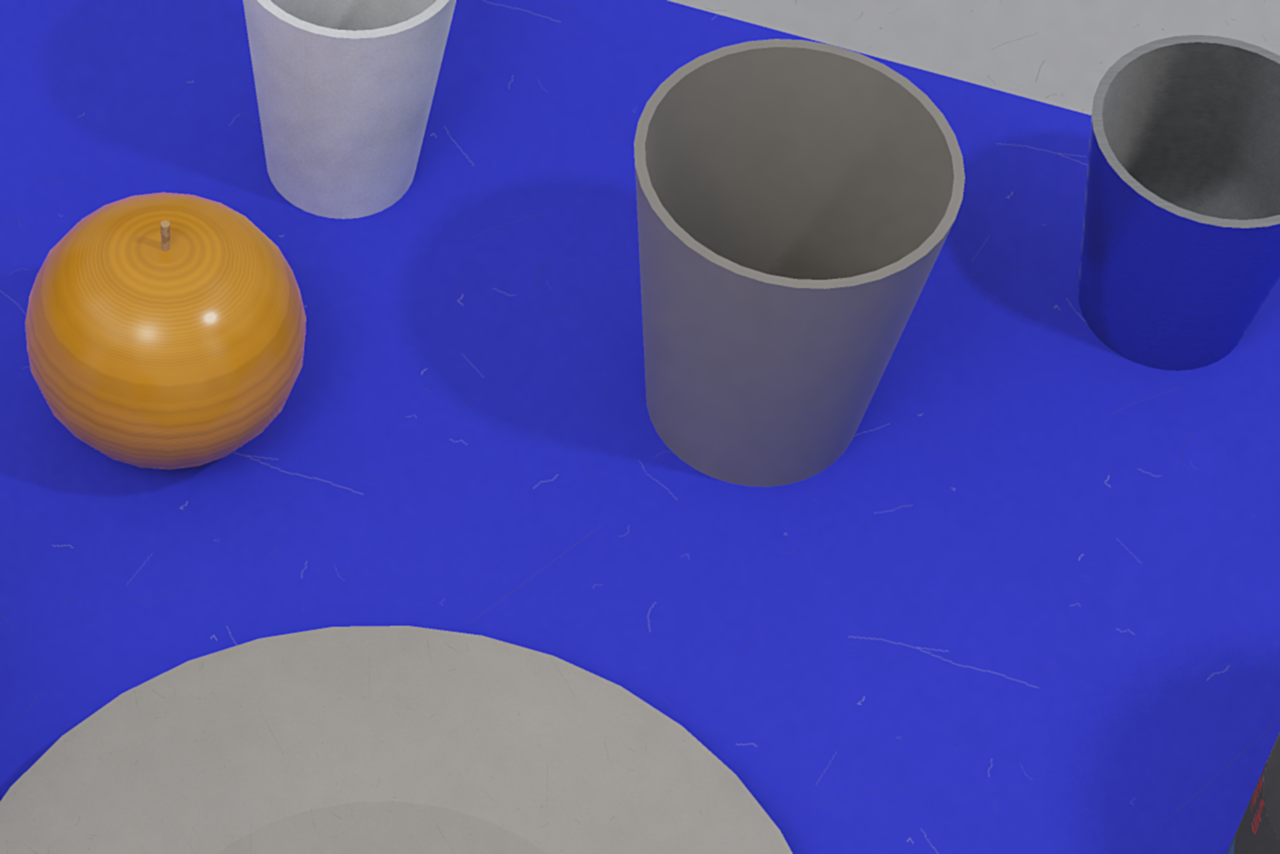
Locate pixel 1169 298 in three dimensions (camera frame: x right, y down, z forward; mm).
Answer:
(157, -38, 1069)

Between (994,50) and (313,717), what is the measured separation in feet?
3.940

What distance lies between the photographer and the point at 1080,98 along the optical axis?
2092 mm

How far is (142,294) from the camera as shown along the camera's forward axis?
99.1 centimetres

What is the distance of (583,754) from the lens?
98.4 cm

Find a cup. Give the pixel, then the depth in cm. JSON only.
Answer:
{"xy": [787, 205], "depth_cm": 106.2}

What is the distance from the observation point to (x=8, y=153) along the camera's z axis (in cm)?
111.1

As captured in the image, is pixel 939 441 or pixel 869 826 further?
pixel 939 441

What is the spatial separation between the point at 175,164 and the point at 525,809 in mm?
256

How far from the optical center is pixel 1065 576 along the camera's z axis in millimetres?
1051

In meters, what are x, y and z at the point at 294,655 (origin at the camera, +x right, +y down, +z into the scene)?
(-0.095, 0.063, 0.992)

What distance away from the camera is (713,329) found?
0.996m

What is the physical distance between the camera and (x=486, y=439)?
41.78 inches

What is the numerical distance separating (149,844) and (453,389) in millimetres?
183

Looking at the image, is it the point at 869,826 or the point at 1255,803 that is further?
the point at 869,826

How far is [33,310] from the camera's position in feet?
3.315

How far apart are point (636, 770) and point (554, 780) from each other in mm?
22

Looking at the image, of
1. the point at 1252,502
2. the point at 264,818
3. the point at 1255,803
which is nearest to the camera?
the point at 1255,803
